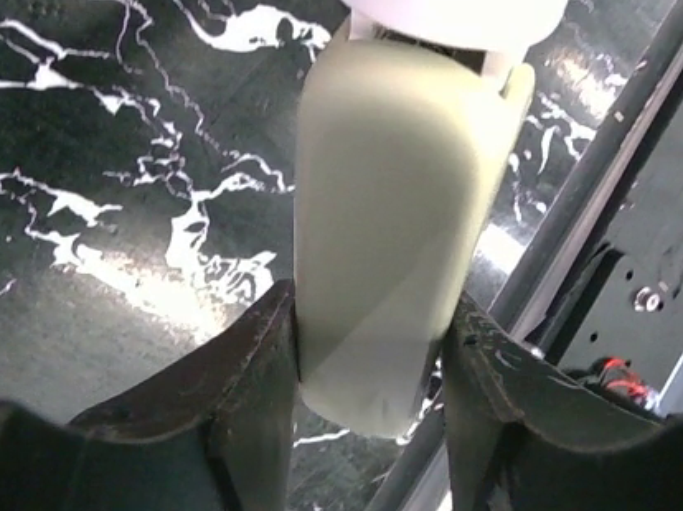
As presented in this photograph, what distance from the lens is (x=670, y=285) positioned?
1.262ft

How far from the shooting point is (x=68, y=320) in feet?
0.753

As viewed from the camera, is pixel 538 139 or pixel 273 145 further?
pixel 538 139

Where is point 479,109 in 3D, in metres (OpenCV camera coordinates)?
(0.017, -0.018, 0.078)

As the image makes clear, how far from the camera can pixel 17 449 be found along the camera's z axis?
0.129ft

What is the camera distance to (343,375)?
12.5cm

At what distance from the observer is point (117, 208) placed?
0.744 ft

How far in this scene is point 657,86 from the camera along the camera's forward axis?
1.120ft

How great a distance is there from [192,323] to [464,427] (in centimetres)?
16.1

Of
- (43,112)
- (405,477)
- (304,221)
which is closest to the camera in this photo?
(304,221)

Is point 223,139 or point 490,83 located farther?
point 223,139

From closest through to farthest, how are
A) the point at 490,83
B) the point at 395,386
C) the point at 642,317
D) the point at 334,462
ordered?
the point at 490,83, the point at 395,386, the point at 334,462, the point at 642,317

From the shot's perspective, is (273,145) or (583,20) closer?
(273,145)

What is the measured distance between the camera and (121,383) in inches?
9.61

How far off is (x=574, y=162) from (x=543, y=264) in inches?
2.20

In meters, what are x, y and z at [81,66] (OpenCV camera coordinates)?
(-0.084, -0.061, 0.209)

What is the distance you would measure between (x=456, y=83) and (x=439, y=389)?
258 millimetres

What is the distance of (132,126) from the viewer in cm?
22.2

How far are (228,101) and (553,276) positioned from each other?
20.0 cm

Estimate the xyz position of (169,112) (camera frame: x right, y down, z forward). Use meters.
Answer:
(-0.060, -0.050, 0.226)

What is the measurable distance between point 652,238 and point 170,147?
0.280 m

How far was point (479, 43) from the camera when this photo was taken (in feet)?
0.241

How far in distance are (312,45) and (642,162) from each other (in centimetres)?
21.0
